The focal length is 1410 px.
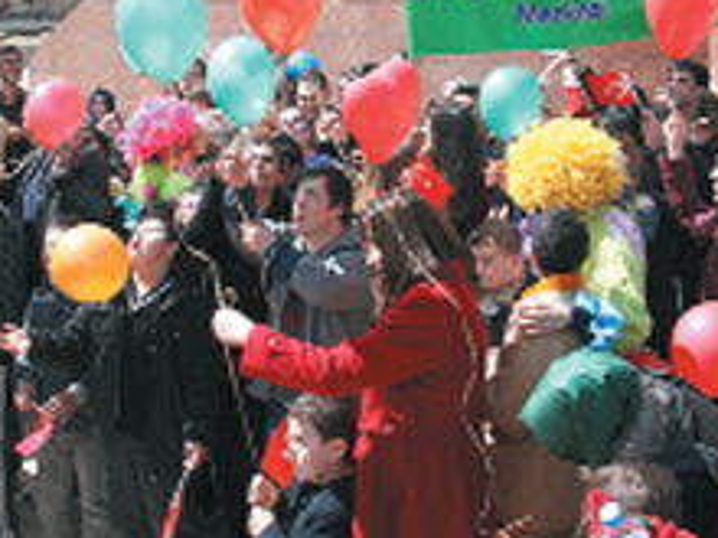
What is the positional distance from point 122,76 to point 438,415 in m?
11.0

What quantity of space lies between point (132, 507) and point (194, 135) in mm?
1734

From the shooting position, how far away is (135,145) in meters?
5.44

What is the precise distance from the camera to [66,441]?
5.22 m

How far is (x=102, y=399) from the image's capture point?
4.88 meters

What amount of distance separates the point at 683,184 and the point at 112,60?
9.34 metres

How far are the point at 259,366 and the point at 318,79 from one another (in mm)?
5526

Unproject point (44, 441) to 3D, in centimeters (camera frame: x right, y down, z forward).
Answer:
(-115, 63, 512)

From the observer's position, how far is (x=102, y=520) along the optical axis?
17.1ft

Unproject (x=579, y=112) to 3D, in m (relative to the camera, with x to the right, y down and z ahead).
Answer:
(1.15, -0.82, 7.42)

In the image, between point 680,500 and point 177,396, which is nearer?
point 680,500

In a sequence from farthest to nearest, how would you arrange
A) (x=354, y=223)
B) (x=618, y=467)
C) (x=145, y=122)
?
(x=145, y=122), (x=354, y=223), (x=618, y=467)

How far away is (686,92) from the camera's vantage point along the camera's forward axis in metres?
7.09

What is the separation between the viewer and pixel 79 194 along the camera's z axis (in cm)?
579

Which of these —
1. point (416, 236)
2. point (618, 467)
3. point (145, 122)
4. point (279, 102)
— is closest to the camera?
point (618, 467)

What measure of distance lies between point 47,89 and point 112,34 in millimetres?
8477

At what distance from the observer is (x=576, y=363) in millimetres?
3522

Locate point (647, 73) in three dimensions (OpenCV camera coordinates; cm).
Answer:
(294, -200, 1447)

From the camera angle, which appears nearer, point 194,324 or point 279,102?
point 194,324

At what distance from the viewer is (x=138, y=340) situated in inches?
192

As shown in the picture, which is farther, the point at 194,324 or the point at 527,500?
the point at 194,324

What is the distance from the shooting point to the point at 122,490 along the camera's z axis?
16.4 ft

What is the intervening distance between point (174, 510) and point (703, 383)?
175cm
